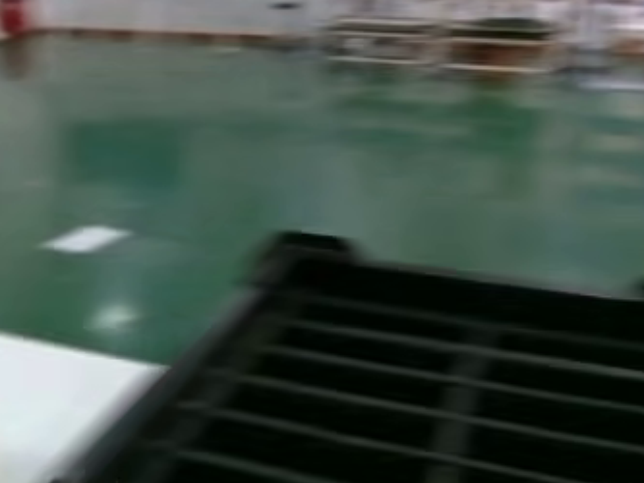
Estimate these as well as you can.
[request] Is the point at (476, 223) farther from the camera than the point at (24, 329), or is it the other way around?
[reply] point at (476, 223)
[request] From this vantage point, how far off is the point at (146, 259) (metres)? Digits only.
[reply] 2.75
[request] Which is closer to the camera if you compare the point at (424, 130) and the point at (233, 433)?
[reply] point at (233, 433)
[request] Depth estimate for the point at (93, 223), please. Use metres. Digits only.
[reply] 3.09
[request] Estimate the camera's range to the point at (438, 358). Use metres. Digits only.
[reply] 0.50
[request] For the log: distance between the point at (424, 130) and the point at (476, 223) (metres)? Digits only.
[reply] 1.52
